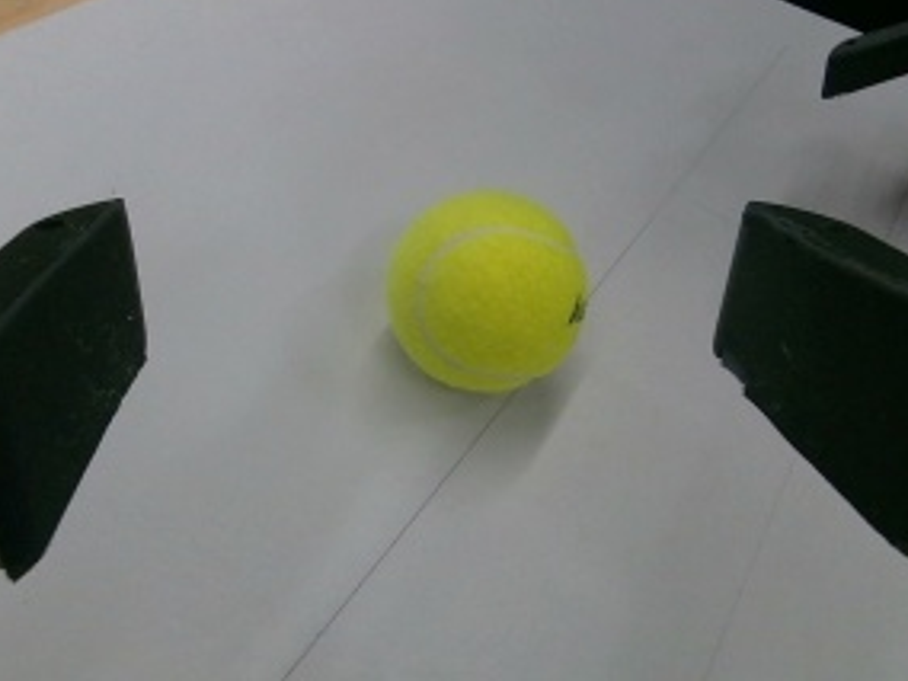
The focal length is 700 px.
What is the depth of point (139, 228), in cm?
27.3
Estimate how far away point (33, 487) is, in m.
0.072
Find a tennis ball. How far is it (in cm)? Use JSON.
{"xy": [487, 282], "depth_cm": 20.3}
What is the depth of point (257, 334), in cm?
25.0
